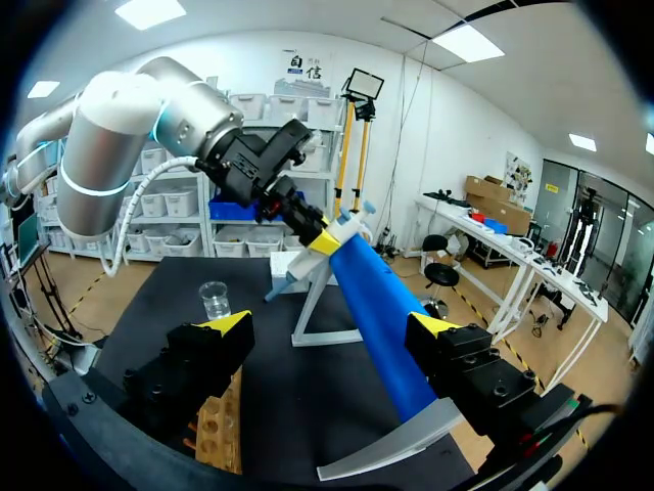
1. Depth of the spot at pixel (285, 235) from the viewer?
2.24 m.
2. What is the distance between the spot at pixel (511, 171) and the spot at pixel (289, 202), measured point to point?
4.53 m.
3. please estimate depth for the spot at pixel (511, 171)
2.88 m.
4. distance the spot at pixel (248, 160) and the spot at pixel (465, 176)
3.40 m.
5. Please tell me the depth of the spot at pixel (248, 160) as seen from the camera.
0.21 m.
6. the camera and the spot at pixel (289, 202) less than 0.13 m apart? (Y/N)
N.
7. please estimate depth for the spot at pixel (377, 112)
2.13 m.
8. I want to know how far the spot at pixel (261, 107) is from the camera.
1.45 m.
